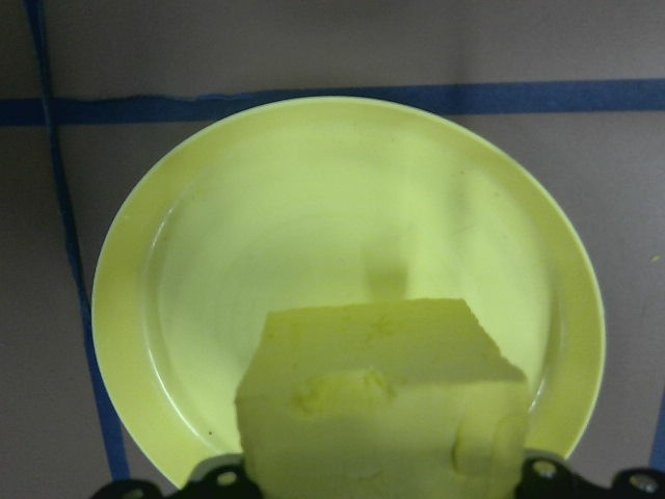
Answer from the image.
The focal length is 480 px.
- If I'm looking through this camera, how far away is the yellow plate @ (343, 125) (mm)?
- 177 mm.
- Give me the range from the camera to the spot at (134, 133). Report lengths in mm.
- 193 mm.
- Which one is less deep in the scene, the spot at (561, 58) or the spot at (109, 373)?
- The spot at (561, 58).
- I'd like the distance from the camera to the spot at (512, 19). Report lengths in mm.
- 169 mm.
